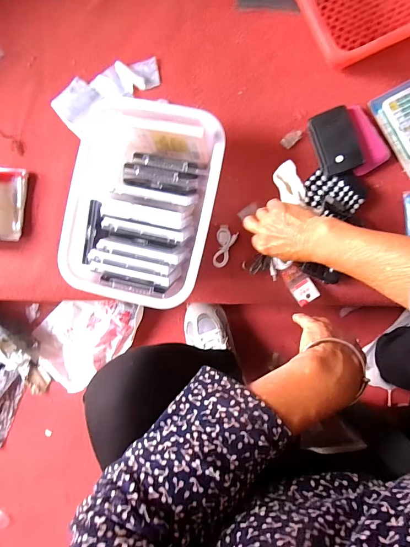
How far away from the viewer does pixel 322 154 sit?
0.487 meters

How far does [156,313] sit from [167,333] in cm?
5.3

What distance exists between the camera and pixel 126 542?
0.193 m

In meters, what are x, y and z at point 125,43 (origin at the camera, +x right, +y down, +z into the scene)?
(-0.139, -0.400, 0.538)

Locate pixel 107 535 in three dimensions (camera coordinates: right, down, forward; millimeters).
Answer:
(-62, 165, 194)

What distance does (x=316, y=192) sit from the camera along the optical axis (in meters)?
0.495

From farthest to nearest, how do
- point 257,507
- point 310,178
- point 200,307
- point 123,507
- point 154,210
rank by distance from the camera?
point 200,307
point 310,178
point 154,210
point 257,507
point 123,507

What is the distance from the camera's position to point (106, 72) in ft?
1.764

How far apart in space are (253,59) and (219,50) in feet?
0.198

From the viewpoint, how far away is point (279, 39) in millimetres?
504

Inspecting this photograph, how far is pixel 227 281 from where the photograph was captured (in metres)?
0.525

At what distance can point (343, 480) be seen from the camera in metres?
0.256

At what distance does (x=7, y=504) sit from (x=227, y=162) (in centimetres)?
92.8

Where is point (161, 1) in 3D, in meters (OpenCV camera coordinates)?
(-0.077, -0.476, 0.542)

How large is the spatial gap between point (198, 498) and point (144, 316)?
48.8 cm

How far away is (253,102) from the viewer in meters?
0.515

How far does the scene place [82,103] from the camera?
534mm

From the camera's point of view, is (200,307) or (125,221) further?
(200,307)

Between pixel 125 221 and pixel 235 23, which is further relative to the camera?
pixel 235 23

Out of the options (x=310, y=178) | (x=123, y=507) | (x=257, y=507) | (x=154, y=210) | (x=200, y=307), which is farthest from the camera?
(x=200, y=307)

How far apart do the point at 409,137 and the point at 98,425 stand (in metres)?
0.566

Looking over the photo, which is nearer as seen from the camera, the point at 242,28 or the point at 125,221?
the point at 125,221

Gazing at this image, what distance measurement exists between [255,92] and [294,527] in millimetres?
563
